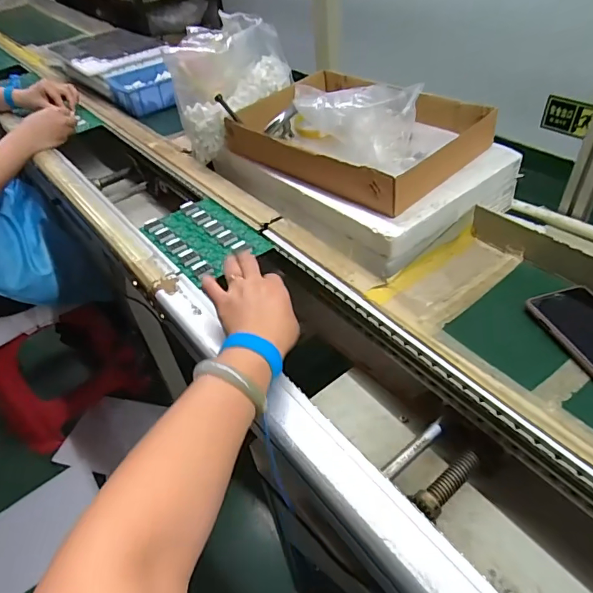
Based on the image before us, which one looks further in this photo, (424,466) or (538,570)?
(424,466)

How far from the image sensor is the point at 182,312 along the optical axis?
0.54 metres

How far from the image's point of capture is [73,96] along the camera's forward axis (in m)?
1.11

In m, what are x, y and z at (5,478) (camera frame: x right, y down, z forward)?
(-0.936, 0.584, 1.461)

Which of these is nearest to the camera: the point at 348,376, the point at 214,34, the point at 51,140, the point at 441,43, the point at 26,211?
the point at 348,376

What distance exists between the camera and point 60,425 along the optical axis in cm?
136.8

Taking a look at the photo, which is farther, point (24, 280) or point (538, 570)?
point (24, 280)

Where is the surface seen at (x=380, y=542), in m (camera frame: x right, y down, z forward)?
(0.064, 0.187, 0.344)

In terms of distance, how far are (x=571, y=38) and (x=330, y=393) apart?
65.0 cm

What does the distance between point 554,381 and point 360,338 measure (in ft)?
0.78

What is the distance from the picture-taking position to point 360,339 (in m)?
0.60

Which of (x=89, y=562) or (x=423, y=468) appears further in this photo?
(x=423, y=468)

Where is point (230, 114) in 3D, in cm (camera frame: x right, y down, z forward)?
(-10.7, -29.6, 74.0)

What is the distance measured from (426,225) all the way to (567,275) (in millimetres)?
175

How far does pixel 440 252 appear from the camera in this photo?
597 millimetres

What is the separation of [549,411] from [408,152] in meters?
0.43

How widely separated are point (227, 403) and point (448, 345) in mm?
245

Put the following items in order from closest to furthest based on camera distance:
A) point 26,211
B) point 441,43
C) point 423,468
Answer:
point 423,468 → point 441,43 → point 26,211

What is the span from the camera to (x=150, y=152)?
88.0cm

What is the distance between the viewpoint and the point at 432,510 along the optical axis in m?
0.43

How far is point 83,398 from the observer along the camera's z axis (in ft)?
4.59

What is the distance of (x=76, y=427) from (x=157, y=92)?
0.99 meters

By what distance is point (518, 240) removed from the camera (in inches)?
22.55
